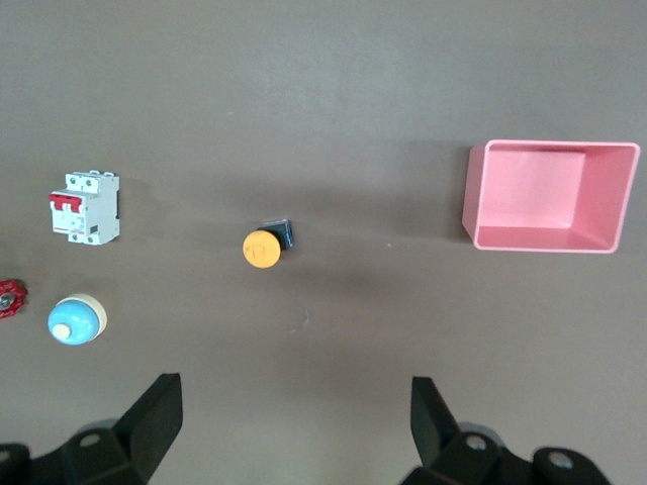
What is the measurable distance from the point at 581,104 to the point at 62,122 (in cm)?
58.5

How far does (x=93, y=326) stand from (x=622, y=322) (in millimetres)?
674

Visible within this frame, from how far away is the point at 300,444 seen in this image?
56.1 centimetres

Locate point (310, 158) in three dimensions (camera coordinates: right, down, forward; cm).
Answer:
(-1.7, -9.9, 44.9)

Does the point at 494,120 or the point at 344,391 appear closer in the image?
the point at 494,120

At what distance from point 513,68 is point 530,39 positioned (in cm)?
3.1

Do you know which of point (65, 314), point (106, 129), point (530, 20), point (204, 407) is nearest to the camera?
point (530, 20)

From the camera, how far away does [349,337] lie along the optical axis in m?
0.511

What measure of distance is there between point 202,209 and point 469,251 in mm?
326

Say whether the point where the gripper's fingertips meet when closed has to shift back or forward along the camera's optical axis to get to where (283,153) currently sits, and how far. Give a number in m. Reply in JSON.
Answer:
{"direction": "forward", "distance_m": 0.285}

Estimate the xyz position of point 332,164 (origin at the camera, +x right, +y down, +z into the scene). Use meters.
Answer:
(0.007, -0.092, 0.450)

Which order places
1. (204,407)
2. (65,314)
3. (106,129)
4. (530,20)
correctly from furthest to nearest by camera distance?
(204,407), (65,314), (106,129), (530,20)

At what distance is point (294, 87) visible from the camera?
1.406 feet

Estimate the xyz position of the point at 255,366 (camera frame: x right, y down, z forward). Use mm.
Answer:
(-96, 165, 528)

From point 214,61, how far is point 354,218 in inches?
9.20

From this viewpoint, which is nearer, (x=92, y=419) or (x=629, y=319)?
(x=629, y=319)

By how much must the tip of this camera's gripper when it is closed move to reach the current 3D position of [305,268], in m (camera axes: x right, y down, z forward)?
(-0.014, -0.030, 0.323)

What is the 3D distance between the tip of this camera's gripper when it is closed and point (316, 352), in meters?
0.365

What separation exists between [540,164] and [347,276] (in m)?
0.257

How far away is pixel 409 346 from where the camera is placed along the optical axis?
1.678 ft

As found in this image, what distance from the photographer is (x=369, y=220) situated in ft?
1.533

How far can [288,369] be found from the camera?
0.527m

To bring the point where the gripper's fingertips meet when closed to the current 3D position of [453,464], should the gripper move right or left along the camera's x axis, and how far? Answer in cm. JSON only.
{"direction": "right", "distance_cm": 4.2}

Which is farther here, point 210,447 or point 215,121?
point 210,447

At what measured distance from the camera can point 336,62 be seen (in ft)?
1.378

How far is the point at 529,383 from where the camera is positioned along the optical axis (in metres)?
0.520

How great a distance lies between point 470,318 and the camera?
0.498m
